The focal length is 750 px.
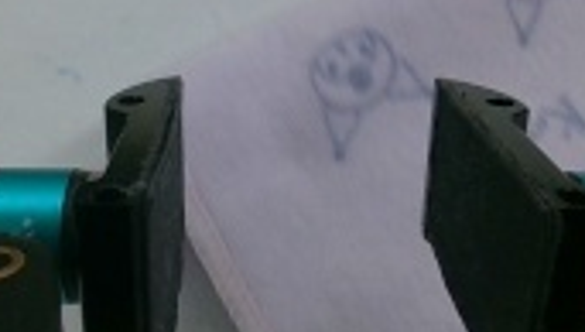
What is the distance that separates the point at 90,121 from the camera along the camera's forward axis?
181 millimetres

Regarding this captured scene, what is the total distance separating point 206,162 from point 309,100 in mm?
31

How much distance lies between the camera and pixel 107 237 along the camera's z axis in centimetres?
7.6

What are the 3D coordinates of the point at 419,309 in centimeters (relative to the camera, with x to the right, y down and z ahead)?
(2.7, 3.1, 16.7)

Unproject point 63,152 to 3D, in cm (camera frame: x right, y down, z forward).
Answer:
(-5.6, -0.3, 17.7)

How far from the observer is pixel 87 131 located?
180mm

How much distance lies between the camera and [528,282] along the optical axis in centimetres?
8.1

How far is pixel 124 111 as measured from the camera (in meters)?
0.095

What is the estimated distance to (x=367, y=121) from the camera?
18.7cm

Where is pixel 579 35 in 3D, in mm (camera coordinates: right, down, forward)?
(77, -35, 203)

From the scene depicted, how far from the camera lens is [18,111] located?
0.181 metres

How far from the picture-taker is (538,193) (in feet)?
0.262

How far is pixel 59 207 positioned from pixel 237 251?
9.3 cm

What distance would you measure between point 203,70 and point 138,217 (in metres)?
0.118

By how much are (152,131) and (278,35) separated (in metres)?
0.112

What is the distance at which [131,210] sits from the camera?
75mm
